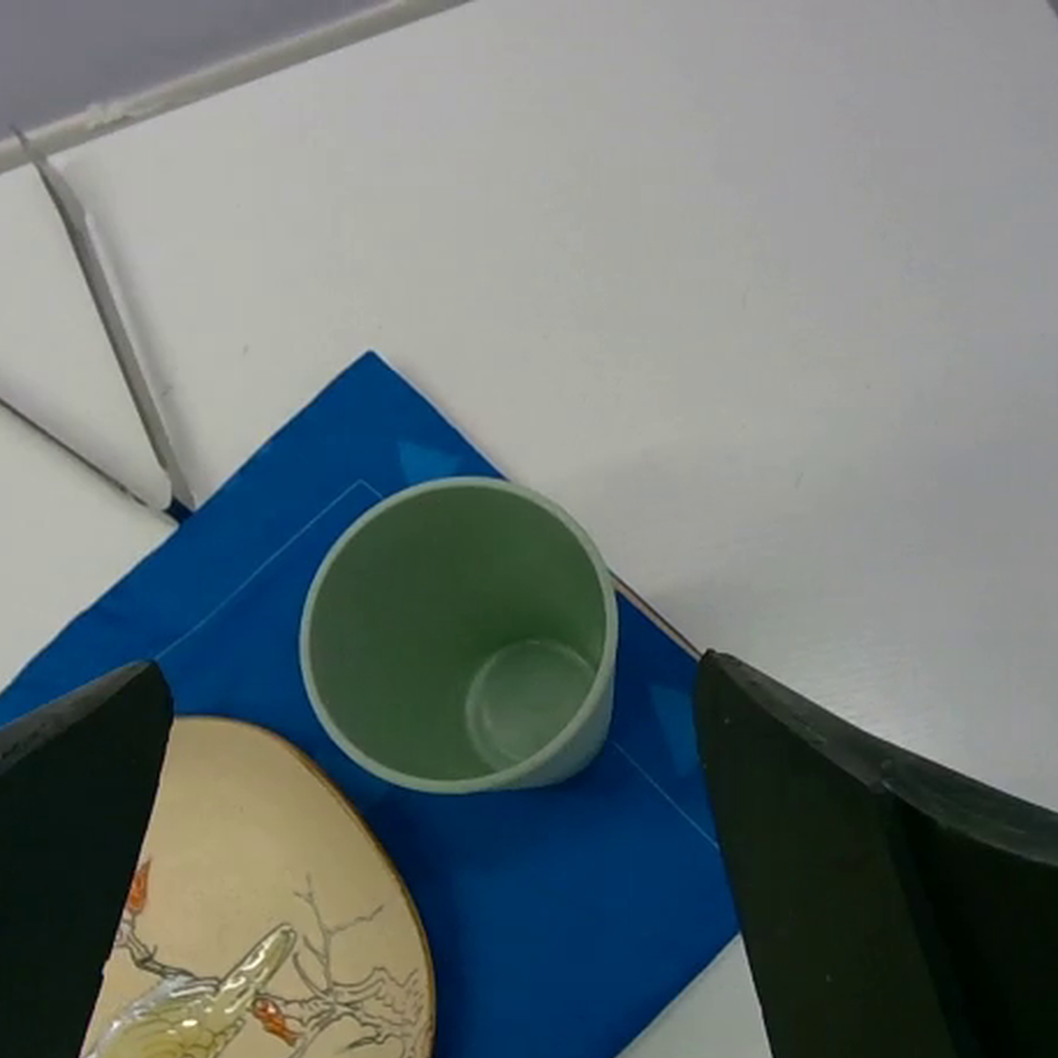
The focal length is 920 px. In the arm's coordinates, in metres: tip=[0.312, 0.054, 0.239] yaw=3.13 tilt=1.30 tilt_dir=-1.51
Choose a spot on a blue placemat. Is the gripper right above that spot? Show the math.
Blue placemat: at (572, 901)
Where the gripper would land: (531, 776)
Offset right in the image ≈ -0.012 m (measured parallel to the ground, though from here the point appears right of the landing spot)
Offset up in the image ≈ -0.021 m
Image right, in the arm's axes = (cos(yaw), sin(yaw)) = (cos(3.13), sin(3.13)) = (-1.000, 0.012)
Image up, in the arm's axes = (-sin(yaw), cos(yaw)) = (-0.012, -1.000)
Move = offset right * image right + offset up * image up = -0.012 * (-1.000, 0.012) + (-0.021) * (-0.012, -1.000) = (0.012, 0.021) m
Goal = tip + move = (0.312, 0.054) + (0.012, 0.021) = (0.324, 0.075) m
Distance to move = sqrt(0.012^2 + 0.021^2) = 0.024 m
Lined up (within 0.02 m)? 0.024 >= 0.02, so no
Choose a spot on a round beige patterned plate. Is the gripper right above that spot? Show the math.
Round beige patterned plate: at (267, 985)
Where the gripper would land: (531, 776)
Offset right in the image ≈ -0.126 m
Offset up in the image ≈ -0.048 m
Image right, in the arm's axes = (cos(yaw), sin(yaw)) = (cos(3.13), sin(3.13)) = (-1.000, 0.012)
Image up, in the arm's axes = (-sin(yaw), cos(yaw)) = (-0.012, -1.000)
Move = offset right * image right + offset up * image up = -0.126 * (-1.000, 0.012) + (-0.048) * (-0.012, -1.000) = (0.127, 0.046) m
Goal = tip + move = (0.312, 0.054) + (0.127, 0.046) = (0.439, 0.100) m
Distance to move = sqrt(0.127^2 + 0.046^2) = 0.135 m
Lined up (within 0.02 m)? 0.135 >= 0.02, so no
